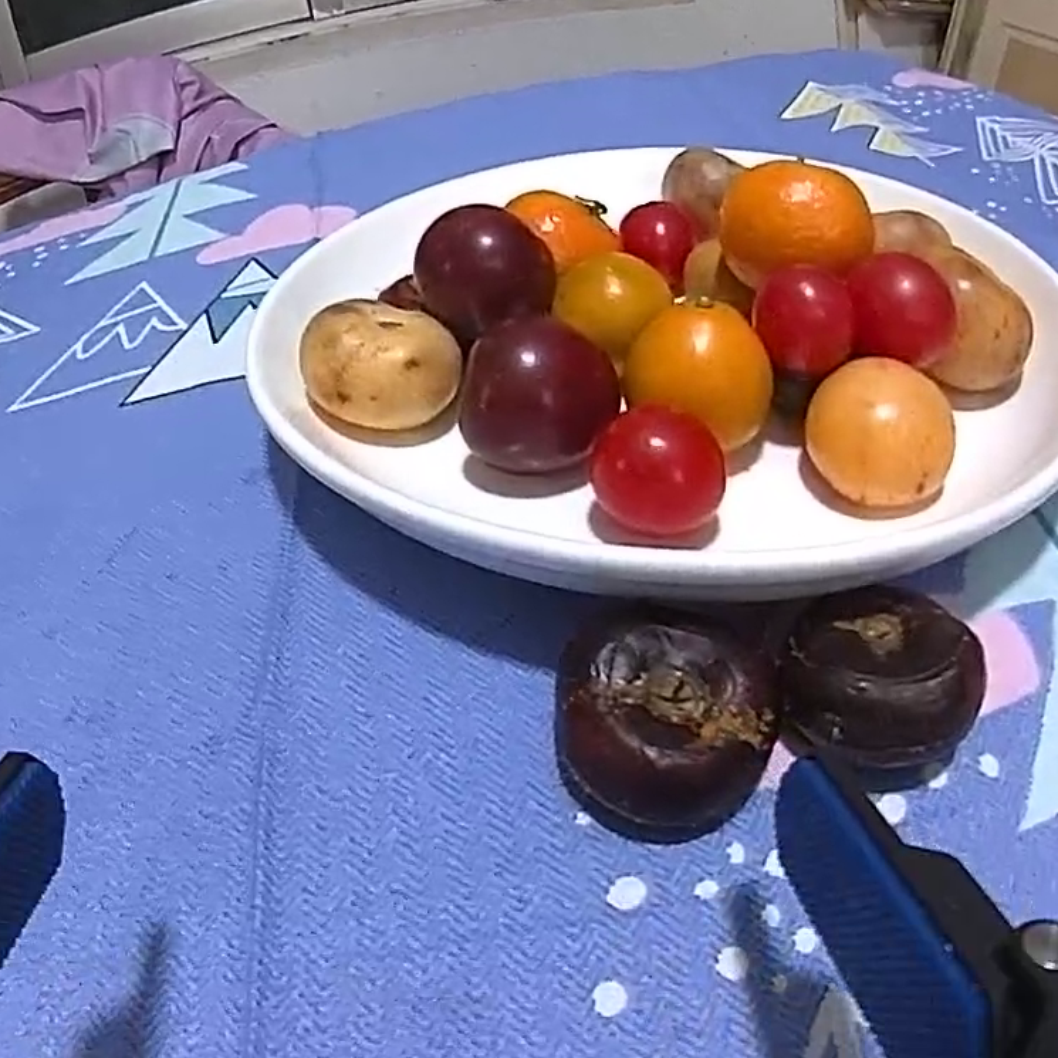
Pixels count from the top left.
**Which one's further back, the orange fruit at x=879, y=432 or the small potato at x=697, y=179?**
the small potato

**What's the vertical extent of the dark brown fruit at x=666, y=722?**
roughly 2.2 centimetres

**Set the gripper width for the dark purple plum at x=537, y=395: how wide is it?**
roughly 3.9 centimetres

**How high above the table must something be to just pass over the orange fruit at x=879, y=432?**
roughly 3.7 centimetres

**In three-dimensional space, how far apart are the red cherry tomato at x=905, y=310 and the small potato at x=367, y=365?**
roughly 14.0 centimetres

